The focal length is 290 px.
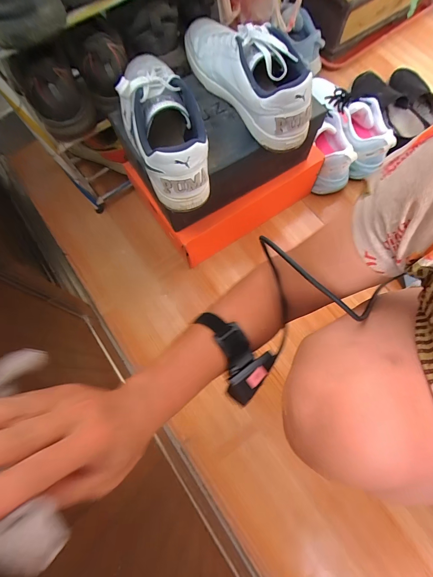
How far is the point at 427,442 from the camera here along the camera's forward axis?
0.713ft

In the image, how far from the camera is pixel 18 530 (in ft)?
0.518

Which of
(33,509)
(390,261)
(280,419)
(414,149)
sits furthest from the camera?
(280,419)

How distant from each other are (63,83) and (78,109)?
44mm

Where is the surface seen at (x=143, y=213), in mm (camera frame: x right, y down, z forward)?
(-180, -184, 721)

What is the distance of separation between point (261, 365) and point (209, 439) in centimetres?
30.9

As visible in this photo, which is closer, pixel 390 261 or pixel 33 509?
pixel 33 509

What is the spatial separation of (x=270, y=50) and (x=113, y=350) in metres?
0.578

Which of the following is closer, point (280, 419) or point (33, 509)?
point (33, 509)

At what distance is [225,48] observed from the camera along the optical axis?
0.434 meters

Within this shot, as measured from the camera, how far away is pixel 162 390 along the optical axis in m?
0.300

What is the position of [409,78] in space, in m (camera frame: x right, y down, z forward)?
(0.529, -0.577, 0.809)

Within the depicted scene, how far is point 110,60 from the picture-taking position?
1.651 feet

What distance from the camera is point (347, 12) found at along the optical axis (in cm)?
72.7

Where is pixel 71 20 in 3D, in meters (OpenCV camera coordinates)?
(-0.217, -0.401, 0.439)

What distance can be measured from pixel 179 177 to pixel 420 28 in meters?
1.048

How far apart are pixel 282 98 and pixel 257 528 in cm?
70.5

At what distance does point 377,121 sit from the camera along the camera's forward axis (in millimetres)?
673

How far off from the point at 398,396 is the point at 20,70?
0.667 metres

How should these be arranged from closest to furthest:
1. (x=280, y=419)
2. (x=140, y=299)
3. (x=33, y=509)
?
1. (x=33, y=509)
2. (x=280, y=419)
3. (x=140, y=299)

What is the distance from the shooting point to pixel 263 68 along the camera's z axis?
423mm

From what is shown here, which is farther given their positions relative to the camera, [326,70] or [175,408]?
[326,70]

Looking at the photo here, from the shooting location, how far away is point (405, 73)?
0.801 m
